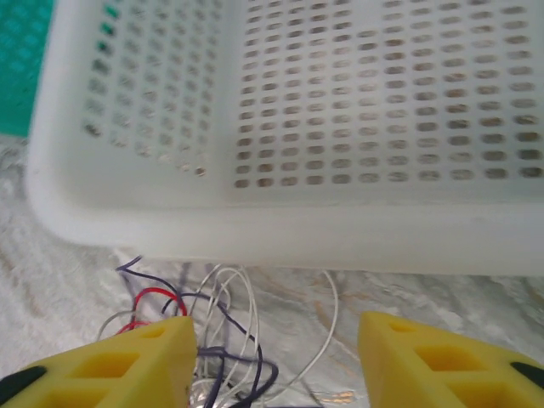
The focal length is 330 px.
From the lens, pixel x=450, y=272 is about 8.2 centimetres away.
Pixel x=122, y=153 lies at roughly 16.4 centimetres from the camera.
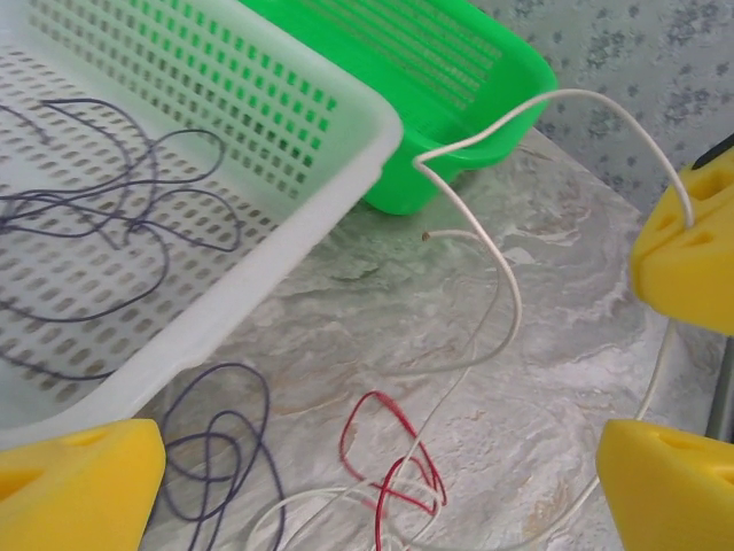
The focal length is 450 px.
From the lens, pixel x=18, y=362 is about 21.4 centimetres away.
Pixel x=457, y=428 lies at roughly 28.1 centimetres from the camera.
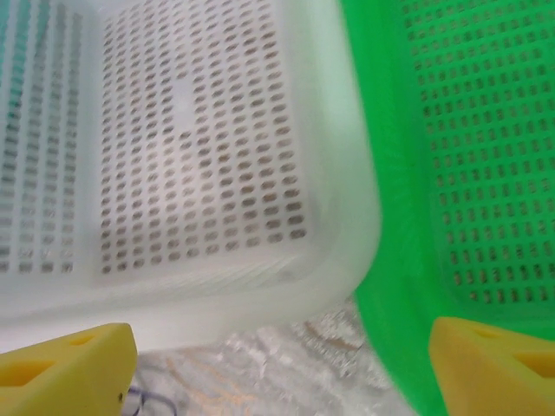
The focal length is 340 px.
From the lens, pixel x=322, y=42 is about 13.6 centimetres away.
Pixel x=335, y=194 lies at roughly 12.2 centimetres from the camera.
